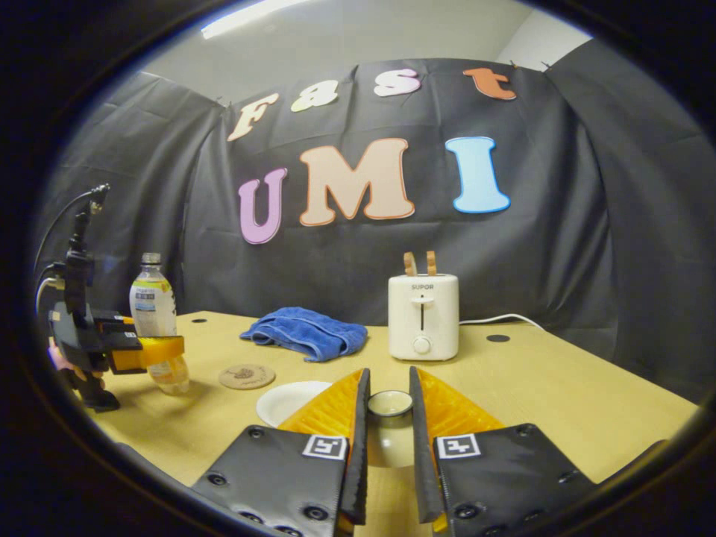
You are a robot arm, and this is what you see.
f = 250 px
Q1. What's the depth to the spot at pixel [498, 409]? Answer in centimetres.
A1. 20.1 cm

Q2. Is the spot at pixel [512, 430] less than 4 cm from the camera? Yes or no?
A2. No

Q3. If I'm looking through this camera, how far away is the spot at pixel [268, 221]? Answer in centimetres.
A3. 88.4 cm

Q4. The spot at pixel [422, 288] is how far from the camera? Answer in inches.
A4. 16.0 in

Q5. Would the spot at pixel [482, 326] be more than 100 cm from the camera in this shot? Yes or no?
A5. No

